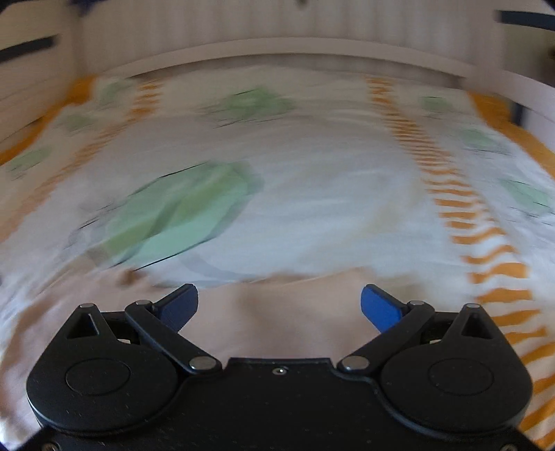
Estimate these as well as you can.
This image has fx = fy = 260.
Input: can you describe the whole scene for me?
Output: a bed is covered with a white sheet that has orange stripes and green round patches printed on it. a crumpled pinkish-beige piece of cloth lies at the near side, with a pale headboard at the far end. a black gripper with blue pads on its fingertips reaches in from the bottom, and the photo is a bit blurry.
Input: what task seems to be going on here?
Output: it looks like the gripper is about to handle the pinkish-beige cloth on the bed, maybe to pick it up or fold it.
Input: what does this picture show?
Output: it shows a black two-fingered gripper with blue pads over a crumpled pinkish-beige cloth on a bed with a white, orange and green patterned sheet.
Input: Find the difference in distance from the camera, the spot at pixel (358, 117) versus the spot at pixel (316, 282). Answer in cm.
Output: 41.8 cm
